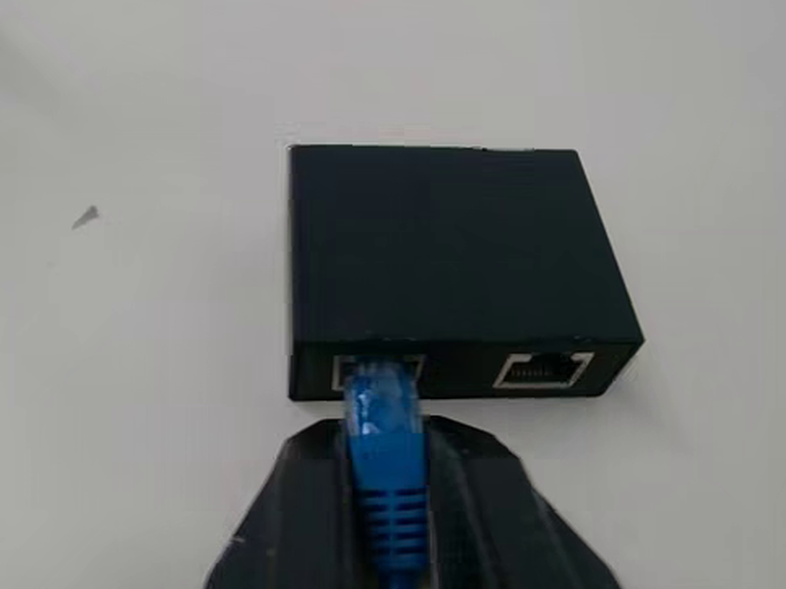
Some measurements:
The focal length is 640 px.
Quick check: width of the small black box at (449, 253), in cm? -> 5.6 centimeters
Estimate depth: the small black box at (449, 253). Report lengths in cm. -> 10.7 centimeters
